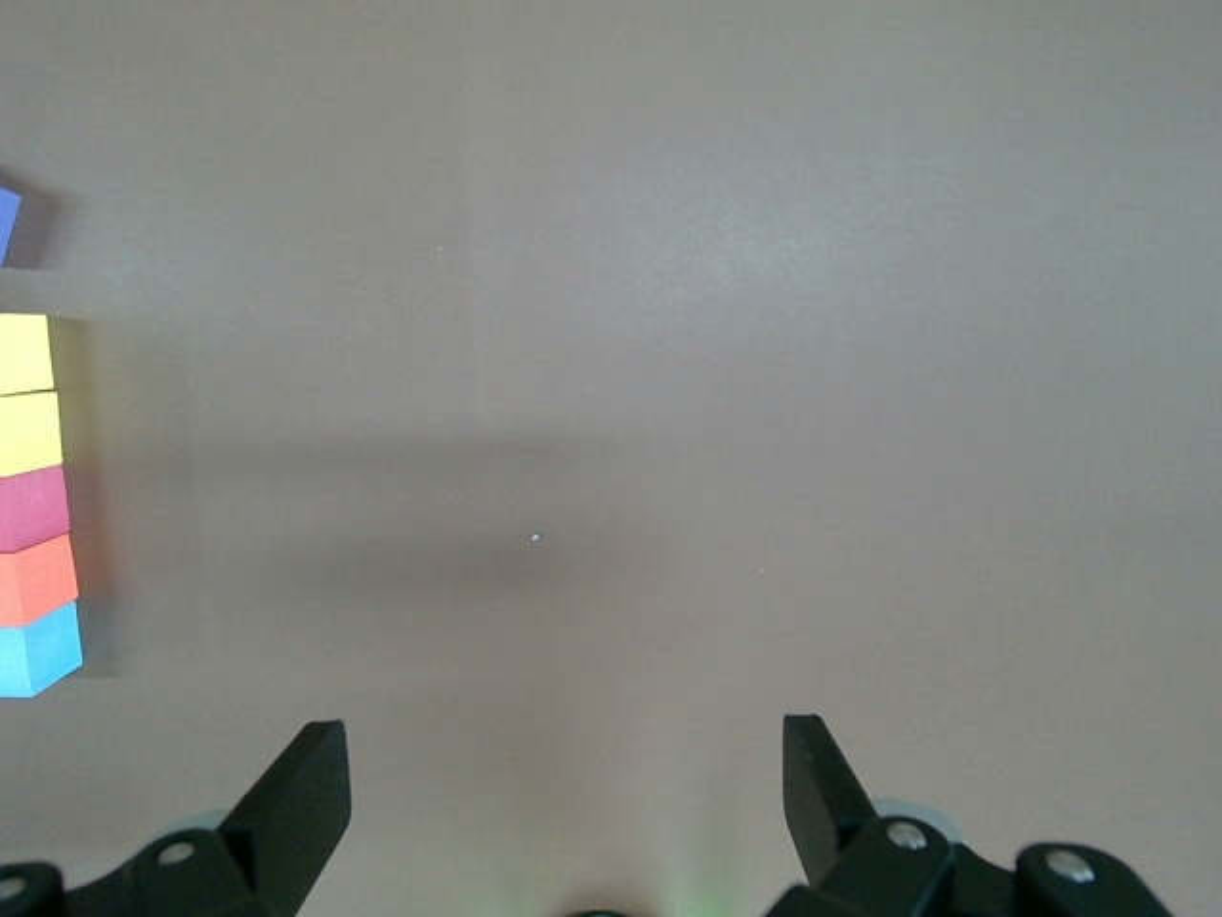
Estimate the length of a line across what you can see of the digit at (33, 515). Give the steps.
Real span ≈ 5.9 cm
Edges: (29, 473), (36, 545)
Span in pixels = √((36 − 29)² + (545 − 473)²) = 72 px
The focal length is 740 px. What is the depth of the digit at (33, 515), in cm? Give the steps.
Distance = focal length × real span ÷ span in pixels = 740 × 5.9 ÷ 72 = 60.6 cm
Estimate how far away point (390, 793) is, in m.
0.674
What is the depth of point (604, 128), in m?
0.570
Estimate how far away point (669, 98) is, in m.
0.566
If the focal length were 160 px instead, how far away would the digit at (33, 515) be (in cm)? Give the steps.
Distance = focal length × real span ÷ span in pixels = 160 × 5.9 ÷ 72 = 13.1 cm
